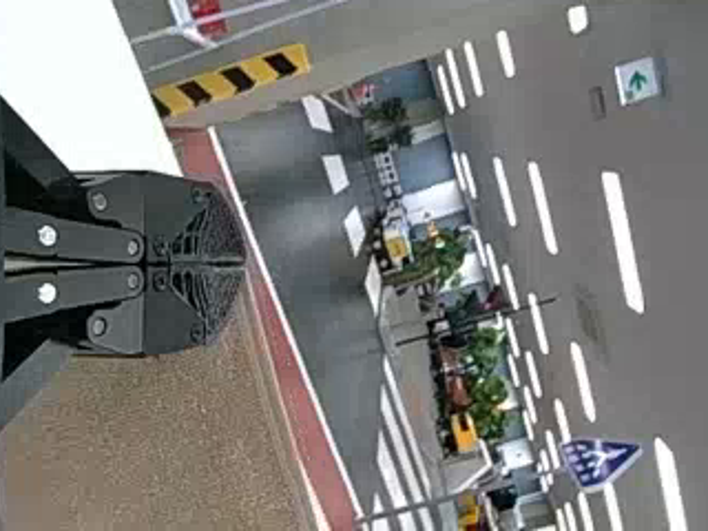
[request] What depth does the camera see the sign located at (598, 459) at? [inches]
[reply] About 125.7 in.
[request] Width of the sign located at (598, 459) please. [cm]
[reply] About 40.0 cm.
